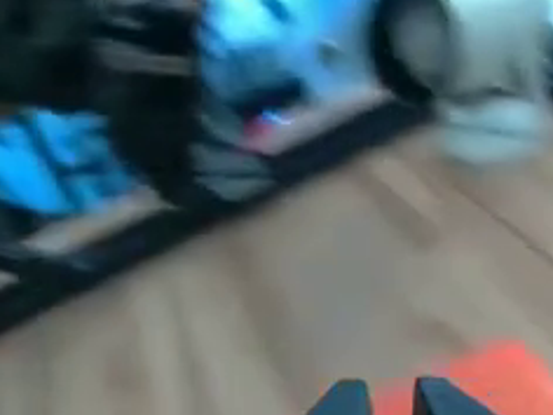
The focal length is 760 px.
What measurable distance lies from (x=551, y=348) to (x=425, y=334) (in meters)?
0.090

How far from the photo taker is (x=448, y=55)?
63.2 cm

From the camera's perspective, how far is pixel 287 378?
539 mm

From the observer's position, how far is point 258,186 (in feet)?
2.514

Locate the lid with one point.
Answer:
(502, 399)

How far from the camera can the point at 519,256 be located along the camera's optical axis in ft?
1.832

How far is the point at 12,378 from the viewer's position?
0.666 m

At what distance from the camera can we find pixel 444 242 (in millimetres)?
606

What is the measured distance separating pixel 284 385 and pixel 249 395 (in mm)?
26

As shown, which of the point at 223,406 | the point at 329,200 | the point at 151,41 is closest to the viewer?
the point at 151,41

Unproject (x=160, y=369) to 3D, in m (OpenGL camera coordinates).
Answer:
(-0.091, -0.129, -0.603)

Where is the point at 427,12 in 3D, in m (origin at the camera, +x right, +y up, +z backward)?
(0.123, 0.155, -0.629)

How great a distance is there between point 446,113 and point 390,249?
7.15 inches

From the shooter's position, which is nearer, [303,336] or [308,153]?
[303,336]

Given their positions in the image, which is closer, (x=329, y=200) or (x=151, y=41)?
(x=151, y=41)

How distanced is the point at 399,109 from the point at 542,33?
0.566ft

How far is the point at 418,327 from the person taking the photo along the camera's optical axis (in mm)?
534

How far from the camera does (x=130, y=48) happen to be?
418mm
